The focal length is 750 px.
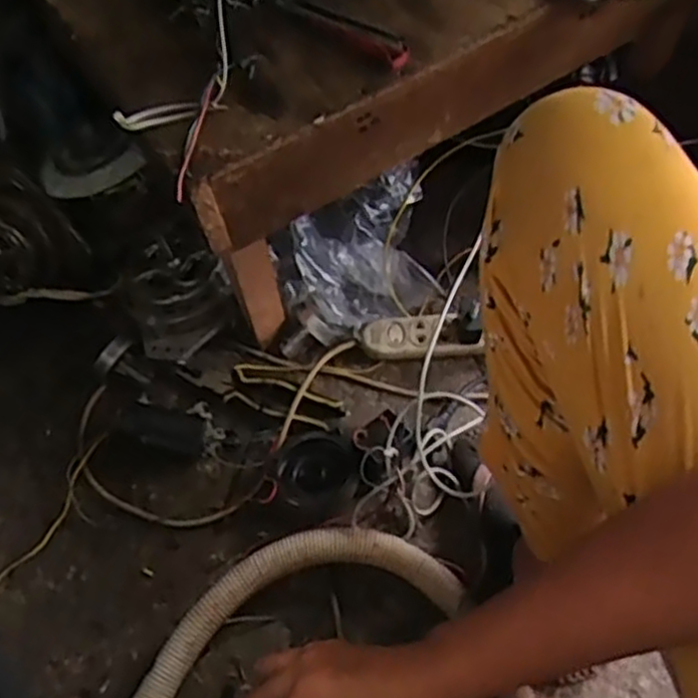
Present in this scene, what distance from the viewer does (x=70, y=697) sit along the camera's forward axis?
27.96 inches

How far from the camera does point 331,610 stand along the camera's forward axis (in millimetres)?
728

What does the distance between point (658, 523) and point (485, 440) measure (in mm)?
266

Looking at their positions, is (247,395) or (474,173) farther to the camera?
(474,173)

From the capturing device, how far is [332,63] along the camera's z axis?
2.062ft

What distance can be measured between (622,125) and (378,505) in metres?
0.450

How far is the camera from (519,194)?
0.487m

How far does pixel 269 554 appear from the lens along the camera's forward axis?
722 millimetres

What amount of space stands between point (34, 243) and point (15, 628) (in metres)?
0.400

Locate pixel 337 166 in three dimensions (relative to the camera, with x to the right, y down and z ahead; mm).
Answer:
(-10, -162, 652)

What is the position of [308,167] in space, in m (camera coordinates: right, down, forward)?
(-0.034, -0.156, 0.631)

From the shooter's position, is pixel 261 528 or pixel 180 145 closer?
pixel 180 145

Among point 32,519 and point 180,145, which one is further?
point 32,519

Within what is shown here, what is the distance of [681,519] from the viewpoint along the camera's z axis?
1.276 ft

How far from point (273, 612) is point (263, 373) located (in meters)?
0.254

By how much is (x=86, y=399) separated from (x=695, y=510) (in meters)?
0.644

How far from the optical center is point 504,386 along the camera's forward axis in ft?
1.802

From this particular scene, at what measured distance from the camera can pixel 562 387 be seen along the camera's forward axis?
491 millimetres

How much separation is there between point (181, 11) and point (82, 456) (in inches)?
18.15

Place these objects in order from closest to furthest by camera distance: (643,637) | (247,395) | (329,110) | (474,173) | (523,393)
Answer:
(643,637) → (523,393) → (329,110) → (247,395) → (474,173)

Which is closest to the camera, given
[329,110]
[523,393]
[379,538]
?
[523,393]

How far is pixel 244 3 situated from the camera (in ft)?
2.152

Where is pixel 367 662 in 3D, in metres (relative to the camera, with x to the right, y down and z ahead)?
(0.011, 0.190, 0.467)
